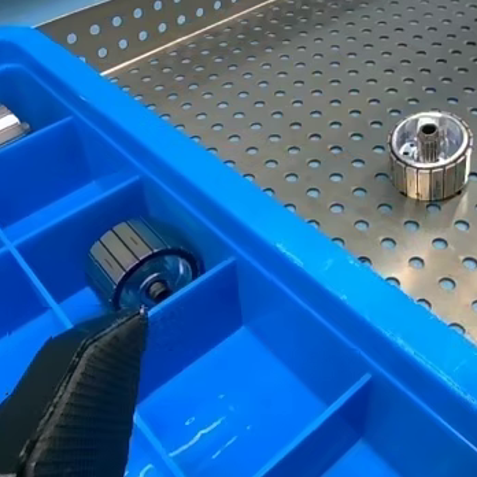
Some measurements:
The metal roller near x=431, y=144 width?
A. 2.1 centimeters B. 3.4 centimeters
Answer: B.
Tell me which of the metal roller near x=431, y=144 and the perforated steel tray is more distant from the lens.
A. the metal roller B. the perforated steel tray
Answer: B.
